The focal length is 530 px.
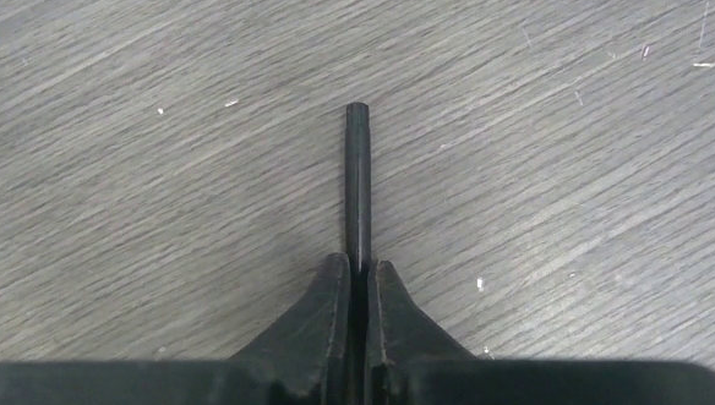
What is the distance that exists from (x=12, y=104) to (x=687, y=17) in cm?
20.7

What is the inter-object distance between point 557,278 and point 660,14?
0.286 feet

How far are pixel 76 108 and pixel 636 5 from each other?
17.3 cm

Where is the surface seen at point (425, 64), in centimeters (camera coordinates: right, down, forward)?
(2.1, -4.2, 15.9)

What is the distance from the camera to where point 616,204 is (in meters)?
0.151

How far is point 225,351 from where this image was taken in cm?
15.0

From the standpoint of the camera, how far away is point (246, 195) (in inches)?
6.15

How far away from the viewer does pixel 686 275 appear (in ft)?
0.485

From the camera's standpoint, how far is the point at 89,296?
0.154 metres

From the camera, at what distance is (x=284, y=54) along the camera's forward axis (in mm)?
162

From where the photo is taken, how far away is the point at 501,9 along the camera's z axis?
0.161m

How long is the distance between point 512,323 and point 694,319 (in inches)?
2.04

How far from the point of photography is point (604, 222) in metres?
0.151

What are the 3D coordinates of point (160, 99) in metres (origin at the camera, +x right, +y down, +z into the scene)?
(-0.059, -0.031, 0.161)

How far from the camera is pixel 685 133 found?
15.3cm

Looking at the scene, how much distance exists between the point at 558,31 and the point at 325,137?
0.256 feet

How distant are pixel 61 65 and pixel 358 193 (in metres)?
0.100

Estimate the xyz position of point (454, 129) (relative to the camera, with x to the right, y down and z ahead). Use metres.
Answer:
(0.029, -0.022, 0.156)
